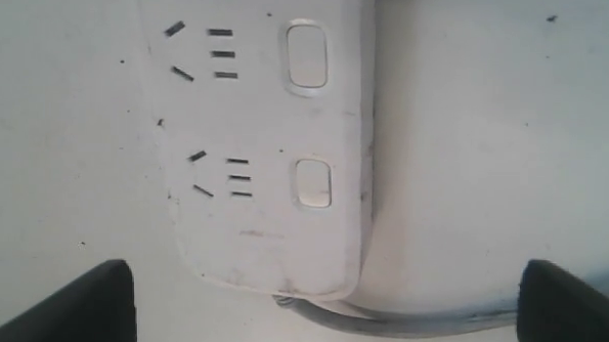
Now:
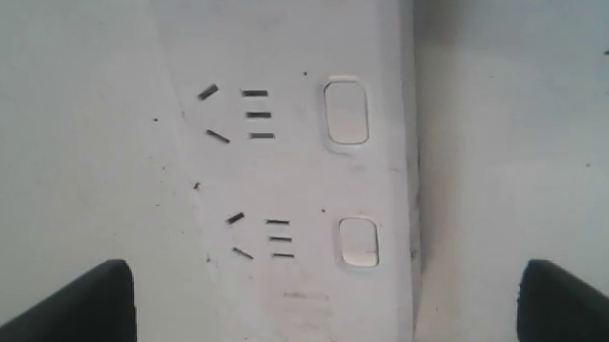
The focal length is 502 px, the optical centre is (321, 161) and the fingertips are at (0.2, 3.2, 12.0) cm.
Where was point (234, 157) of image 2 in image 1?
[198, 95]
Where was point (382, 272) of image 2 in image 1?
[333, 212]
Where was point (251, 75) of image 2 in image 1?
[217, 14]
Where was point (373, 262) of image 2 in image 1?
[326, 202]
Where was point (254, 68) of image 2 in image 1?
[220, 7]
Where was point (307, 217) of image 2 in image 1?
[266, 157]
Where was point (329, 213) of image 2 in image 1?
[286, 153]
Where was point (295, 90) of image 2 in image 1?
[259, 31]
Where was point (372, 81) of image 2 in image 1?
[332, 26]
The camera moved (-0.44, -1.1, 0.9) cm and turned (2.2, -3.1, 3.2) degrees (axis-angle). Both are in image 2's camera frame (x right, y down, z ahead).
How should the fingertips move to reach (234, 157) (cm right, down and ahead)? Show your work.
In image 1: (198, 95)
Lens distortion: small
Without the rotation = (198, 95) rotated by (-2.2, 3.1, -3.2) degrees = (224, 121)
Disparity in y = 121 - 157 = -36 px
Pixels from centre = 121 - 161 = -40 px
Depth = (focal length * move down - pixels from centre * move ahead) / disparity = (502 * (-1.1) - (-40) * 0.9) / (-36) = (-552.2 - (-36)) / (-36) = -516.2 / (-36) = 14.3 cm
Right of the camera = (x - centre x) * depth / focal length = (234 - 321) * 14.3 / 502 = -2.5 cm
Down from the camera = (y - centre y) * depth / focal length = (157 - 161) * 14.3 / 502 = -0.1 cm
From the fingertips = (right, down, depth) - fingertips = (-2.5, -0.1, 14.3) - (0.2, 3.2, 12.0) = (-2.7, -3.3, 2.3) cm
Would the fingertips close on that exact spot? no
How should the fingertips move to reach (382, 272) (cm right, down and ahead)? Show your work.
In image 1: (333, 212)
Lens distortion: small
Without the rotation = (333, 212) rotated by (-2.2, 3.1, -3.2) degrees = (364, 230)
Disparity in y = 230 - 272 = -42 px
Pixels from centre = 230 - 161 = 69 px
Depth = (focal length * move down - pixels from centre * move ahead) / disparity = (502 * (-1.1) - 69 * 0.9) / (-42) = (-552.2 - 62.1) / (-42) = -614.3 / (-42) = 14.6 cm
Right of the camera = (x - centre x) * depth / focal length = (382 - 321) * 14.6 / 502 = 1.8 cm
Down from the camera = (y - centre y) * depth / focal length = (272 - 161) * 14.6 / 502 = 3.2 cm
From the fingertips = (right, down, depth) - fingertips = (1.8, 3.2, 14.6) - (0.2, 3.2, 12.0) = (1.6, 0.0, 2.6) cm
Would the fingertips close on that exact spot? no
